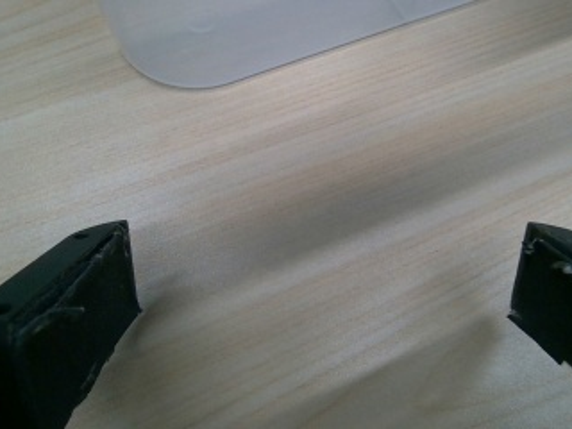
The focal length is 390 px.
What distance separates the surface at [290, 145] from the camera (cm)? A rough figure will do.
Its depth is about 12 cm.
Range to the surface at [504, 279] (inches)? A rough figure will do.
Looks like 4 in.
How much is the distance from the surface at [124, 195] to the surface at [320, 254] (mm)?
About 59 mm apart.
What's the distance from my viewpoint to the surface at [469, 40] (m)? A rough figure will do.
It's about 0.13 m away.
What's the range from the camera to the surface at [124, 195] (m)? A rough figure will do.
Close to 0.11 m.
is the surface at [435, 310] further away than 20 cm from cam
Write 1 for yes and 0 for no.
0
